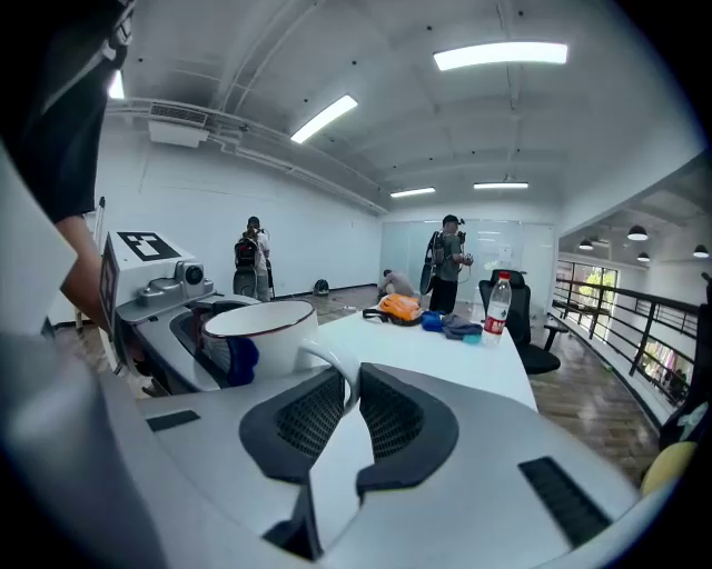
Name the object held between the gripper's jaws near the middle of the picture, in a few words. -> a white mug with a dark rim
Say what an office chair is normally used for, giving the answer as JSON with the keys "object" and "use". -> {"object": "office chair", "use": "sitting on, usually at a desk"}
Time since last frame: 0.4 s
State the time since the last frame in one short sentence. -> The time since the last frame is 0.4 s.
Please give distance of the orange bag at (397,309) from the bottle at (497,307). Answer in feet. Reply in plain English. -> In the real scene, the orange bag at (397,309) and the bottle at (497,307) are separated by 1.1 feet, point to point.
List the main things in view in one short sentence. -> In view are a white mug, gripper jaws, a plastic bottle, an orange item, a white table, an office chair, a railing and several people.
